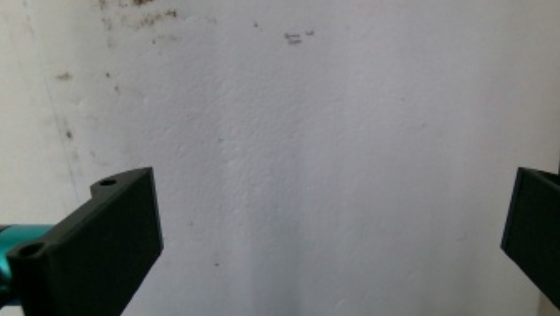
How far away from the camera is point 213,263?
23.3cm

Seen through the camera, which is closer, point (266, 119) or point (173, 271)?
point (266, 119)

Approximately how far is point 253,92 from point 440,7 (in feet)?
0.373

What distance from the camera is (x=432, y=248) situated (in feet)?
0.762

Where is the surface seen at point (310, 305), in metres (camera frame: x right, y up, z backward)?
(0.021, -0.100, -0.242)

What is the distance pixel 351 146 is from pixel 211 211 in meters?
0.094

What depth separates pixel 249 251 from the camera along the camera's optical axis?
0.232 m

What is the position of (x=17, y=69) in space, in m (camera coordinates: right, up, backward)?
(-0.141, 0.048, -0.205)

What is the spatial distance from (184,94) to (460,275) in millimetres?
213

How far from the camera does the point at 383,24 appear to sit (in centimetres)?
20.0

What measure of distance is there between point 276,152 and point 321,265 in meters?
0.081

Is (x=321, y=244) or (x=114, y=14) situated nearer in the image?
(x=114, y=14)

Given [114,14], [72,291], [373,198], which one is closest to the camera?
[72,291]

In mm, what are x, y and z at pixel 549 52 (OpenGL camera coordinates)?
(156, 61, -203)

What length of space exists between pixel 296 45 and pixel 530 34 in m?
0.134

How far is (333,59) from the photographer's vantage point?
0.204 meters

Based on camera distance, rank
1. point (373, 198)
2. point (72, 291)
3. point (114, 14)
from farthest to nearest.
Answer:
point (373, 198)
point (114, 14)
point (72, 291)

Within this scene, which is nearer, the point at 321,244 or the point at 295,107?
the point at 295,107

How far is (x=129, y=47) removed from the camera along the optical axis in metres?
0.202

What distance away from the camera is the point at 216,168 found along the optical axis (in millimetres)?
218

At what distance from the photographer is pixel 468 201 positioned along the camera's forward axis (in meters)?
0.224

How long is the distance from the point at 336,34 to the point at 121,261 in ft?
0.543

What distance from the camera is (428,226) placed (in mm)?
228
